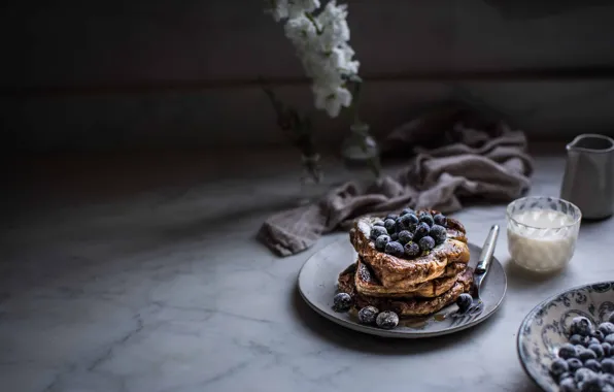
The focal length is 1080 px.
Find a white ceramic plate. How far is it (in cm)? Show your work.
Position in the image: (424, 327)
Edge pixels: (299, 284), (497, 306)
Size in the image = sqrt((497 - 299)^2 + (306 - 284)^2) = 199 px
Real size: about 20.3 cm
Depth = focal length * real size / size in the image = 1080 * 20.3 / 199 = 110.2 cm
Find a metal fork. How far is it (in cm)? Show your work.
Position in the image: (478, 281)
Edge pixels: (463, 324), (497, 225)
Size in the image = sqrt((497 - 463)^2 + (324 - 225)^2) = 105 px
Real size: about 10.5 cm
Depth = focal length * real size / size in the image = 1080 * 10.5 / 105 = 108.0 cm
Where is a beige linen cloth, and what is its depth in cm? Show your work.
Position in the image: (422, 182)
Edge pixels: (258, 237), (525, 138)
Size in the image = sqrt((525 - 258)^2 + (237 - 138)^2) = 285 px
Real size: about 34.7 cm
Depth = focal length * real size / size in the image = 1080 * 34.7 / 285 = 131.5 cm
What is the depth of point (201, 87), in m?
1.49
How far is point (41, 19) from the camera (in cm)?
146.3
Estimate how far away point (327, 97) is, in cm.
125.7
